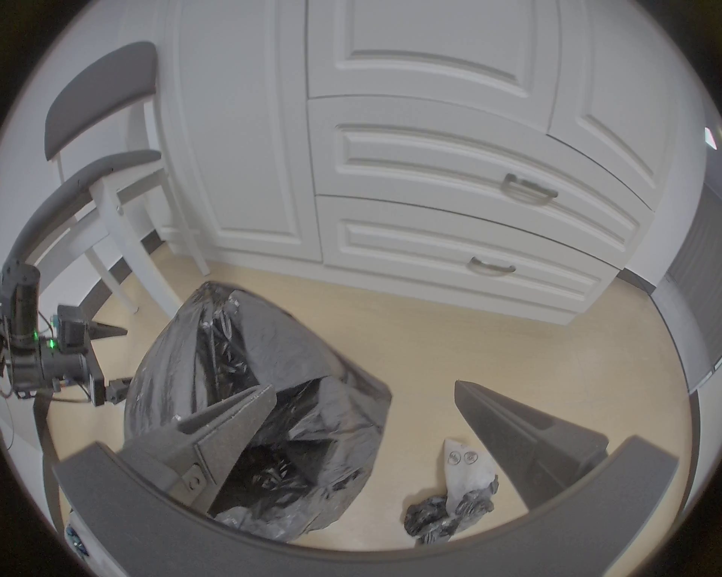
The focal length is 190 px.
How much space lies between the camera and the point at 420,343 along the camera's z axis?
0.43 meters

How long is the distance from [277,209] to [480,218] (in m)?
0.43

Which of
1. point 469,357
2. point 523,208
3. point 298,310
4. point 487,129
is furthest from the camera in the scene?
point 298,310

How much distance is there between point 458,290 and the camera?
1.529 ft

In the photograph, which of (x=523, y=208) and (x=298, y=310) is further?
(x=298, y=310)

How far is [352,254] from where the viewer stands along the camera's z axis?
0.45 meters

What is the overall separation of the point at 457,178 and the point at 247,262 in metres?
0.62

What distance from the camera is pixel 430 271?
1.435 feet

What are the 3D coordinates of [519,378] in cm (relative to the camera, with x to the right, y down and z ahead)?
(37.8, 21.3, 36.0)

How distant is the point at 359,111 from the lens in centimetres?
24.2

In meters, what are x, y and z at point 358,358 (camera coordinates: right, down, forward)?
(-0.005, 0.151, 0.410)

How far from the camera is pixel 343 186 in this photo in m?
0.34

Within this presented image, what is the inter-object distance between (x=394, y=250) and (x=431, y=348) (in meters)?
0.24

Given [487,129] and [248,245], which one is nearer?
[487,129]

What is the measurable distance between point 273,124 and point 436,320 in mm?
563

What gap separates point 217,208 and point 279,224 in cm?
20.6

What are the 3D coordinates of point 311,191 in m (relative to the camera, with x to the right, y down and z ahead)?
(-0.101, -0.197, 0.363)

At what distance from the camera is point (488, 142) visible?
226 millimetres

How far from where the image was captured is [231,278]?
0.57 metres

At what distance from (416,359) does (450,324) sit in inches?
5.51

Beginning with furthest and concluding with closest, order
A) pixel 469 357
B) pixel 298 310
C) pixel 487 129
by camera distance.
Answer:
pixel 298 310 → pixel 469 357 → pixel 487 129

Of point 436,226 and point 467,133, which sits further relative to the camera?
point 436,226

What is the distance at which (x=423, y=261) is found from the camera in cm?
42.7
